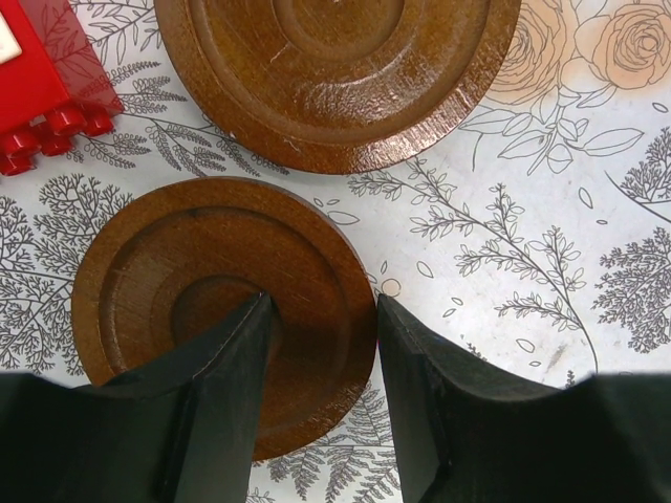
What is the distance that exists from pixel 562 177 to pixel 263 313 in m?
0.11

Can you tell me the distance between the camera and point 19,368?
162 millimetres

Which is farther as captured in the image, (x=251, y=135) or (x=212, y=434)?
(x=251, y=135)

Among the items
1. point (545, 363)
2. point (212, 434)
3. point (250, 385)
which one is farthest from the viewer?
point (545, 363)

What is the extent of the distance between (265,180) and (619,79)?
12.4 cm

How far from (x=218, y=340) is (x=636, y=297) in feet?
0.51

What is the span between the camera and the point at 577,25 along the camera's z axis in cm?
13.3

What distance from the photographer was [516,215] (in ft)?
0.48

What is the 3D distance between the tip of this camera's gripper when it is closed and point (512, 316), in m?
0.07

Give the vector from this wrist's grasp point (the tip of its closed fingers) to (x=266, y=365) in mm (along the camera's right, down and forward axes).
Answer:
(-21, 22, 0)

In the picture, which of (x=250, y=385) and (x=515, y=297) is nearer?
(x=250, y=385)

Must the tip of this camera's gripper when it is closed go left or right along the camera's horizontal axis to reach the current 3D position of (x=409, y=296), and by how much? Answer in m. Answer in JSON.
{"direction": "right", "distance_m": 0.032}

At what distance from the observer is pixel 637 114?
0.457 feet

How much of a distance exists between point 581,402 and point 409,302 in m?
0.12

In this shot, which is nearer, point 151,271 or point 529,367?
point 151,271

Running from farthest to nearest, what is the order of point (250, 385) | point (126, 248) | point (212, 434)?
1. point (126, 248)
2. point (250, 385)
3. point (212, 434)

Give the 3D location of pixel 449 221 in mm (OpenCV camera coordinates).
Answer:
(44, -12, 148)

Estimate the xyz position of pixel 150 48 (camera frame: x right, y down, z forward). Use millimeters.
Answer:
(-58, -68, 134)

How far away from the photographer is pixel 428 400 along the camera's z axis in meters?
0.08

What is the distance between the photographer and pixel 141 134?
14.1 cm

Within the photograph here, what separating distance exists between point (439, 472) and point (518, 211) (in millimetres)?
106

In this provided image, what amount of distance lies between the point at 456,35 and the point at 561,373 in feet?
0.43

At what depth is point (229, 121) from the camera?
129 millimetres

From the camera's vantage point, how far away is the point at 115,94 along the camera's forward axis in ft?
0.45

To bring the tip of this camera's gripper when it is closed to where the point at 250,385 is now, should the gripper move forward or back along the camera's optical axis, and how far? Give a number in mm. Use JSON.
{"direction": "back", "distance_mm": 35}

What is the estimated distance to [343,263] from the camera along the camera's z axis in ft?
0.46

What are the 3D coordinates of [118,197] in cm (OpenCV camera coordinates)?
(-7.4, -2.1, 14.6)
